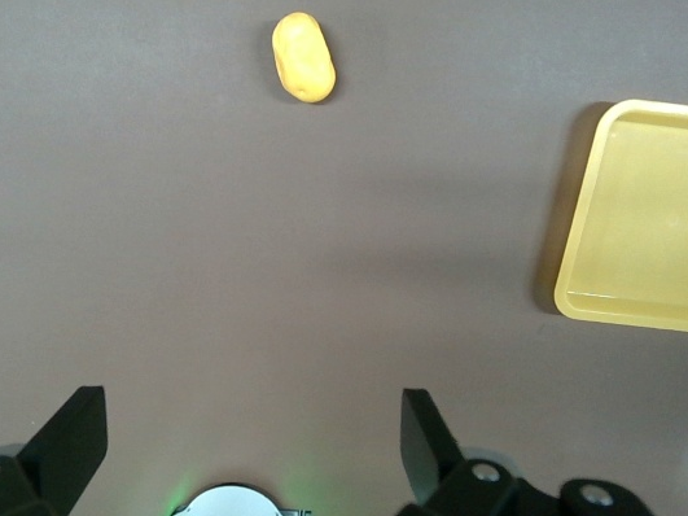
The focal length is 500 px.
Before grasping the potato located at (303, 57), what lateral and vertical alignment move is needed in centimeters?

2.8 cm right and 20.8 cm up should do it.

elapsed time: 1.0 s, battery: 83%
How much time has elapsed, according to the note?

The elapsed time is 1.0 s.

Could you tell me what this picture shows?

A yellow, potato-like object and a shallow yellow tray rest on a plain grey surface, with black gripper parts along the bottom edge.

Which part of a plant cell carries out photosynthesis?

The chloroplast

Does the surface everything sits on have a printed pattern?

No, it looks plain, with only faint shadows and reflections.

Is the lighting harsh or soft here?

Fairly soft, with gentle shadows

